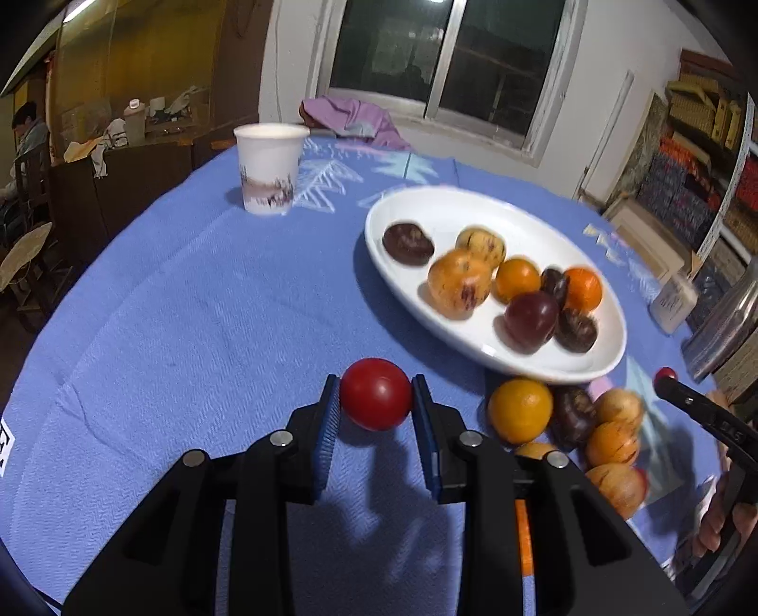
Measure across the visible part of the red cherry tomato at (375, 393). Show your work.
True span: about 2.9 cm
Opposite edges: (375, 358), (375, 430)
Apparent span = 430 - 358 = 72 px
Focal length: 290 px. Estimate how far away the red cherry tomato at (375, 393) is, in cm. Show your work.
Distance = focal length * true span / apparent span = 290 * 2.9 / 72 = 11.7 cm
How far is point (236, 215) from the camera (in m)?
0.25
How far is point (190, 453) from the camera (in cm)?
6.6
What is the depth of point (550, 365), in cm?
18.2
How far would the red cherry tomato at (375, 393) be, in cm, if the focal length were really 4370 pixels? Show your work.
Distance = focal length * true span / apparent span = 4370 * 2.9 / 72 = 176.0 cm
